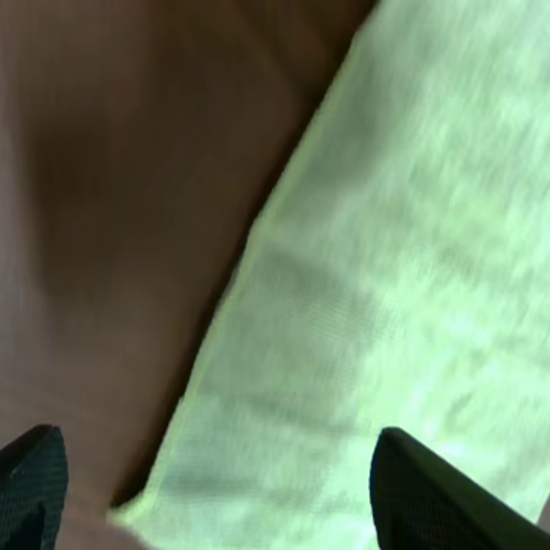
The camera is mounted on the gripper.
Before grasping the cloth at 474,249, should you move the gripper right? Reply YES or NO. YES
How far must the jaws travel forward to reach the level of the cloth at 474,249? ~6 inches
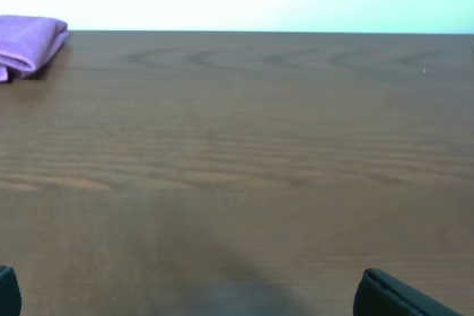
Before grasping the purple cloth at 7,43, should you move the gripper right? Reply YES or NO. NO
How far must the jaws travel forward to reach the level of the purple cloth? ~15 inches
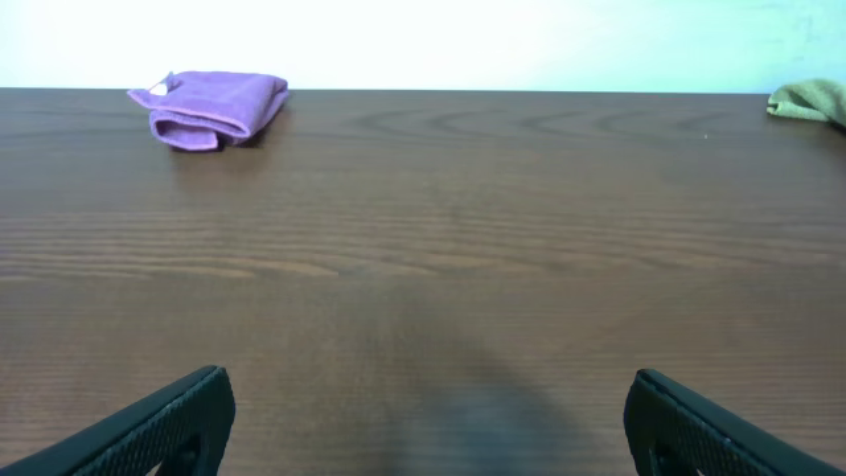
Before grasping the purple cloth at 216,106, should you move the gripper right? Reply YES or NO. NO
How far must the jaws travel forward to reach the level of the purple cloth? ~15 inches
